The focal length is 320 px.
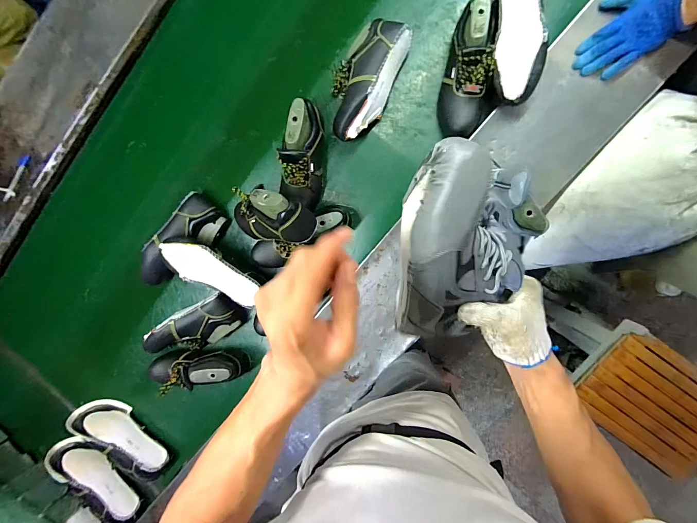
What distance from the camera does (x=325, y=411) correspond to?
2.762 feet

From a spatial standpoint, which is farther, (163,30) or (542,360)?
(163,30)

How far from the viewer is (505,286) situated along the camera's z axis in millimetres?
350

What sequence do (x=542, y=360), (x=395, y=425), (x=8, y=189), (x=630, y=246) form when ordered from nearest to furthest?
(x=542, y=360) → (x=395, y=425) → (x=630, y=246) → (x=8, y=189)

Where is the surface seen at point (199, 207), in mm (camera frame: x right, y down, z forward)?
(-381, -138, 814)

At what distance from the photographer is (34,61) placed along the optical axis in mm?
782

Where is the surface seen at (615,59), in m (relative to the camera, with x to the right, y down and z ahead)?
(0.544, -0.411, 0.646)

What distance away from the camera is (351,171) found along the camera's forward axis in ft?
2.609

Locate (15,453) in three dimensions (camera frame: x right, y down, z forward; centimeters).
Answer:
(-105.3, 60.7, 100.3)

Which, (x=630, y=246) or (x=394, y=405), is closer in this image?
(x=394, y=405)

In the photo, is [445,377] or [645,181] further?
[445,377]

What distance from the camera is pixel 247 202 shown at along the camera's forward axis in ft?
2.260

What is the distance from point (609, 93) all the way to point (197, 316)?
1073 millimetres

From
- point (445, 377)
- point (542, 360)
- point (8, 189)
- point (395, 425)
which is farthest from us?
point (445, 377)

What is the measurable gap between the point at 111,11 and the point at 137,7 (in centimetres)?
7.8

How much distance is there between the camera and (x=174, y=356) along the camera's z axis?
872 mm

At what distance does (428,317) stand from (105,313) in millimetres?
1036

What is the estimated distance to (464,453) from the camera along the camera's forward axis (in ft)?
1.434

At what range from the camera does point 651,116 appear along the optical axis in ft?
2.162

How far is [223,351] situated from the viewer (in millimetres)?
885

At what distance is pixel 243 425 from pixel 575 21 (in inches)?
37.33

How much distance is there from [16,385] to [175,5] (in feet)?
4.390

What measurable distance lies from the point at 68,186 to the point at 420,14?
1042 mm
